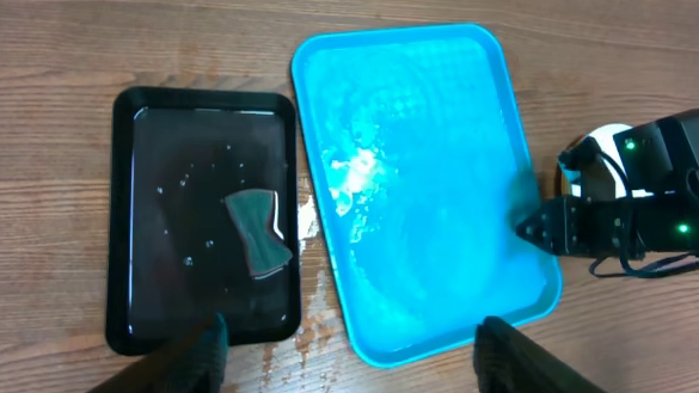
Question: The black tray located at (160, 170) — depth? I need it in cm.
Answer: Estimated at 43.1 centimeters.

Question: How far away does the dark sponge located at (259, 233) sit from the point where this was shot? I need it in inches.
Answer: It's about 16.7 inches away.

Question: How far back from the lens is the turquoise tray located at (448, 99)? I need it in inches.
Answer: The turquoise tray located at (448, 99) sits about 20.9 inches away.

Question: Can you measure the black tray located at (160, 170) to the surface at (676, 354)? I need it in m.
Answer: The distance is about 0.761 meters.

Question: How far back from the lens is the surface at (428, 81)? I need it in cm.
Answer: Approximately 52.7 centimeters.

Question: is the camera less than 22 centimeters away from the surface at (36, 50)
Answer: Nope.

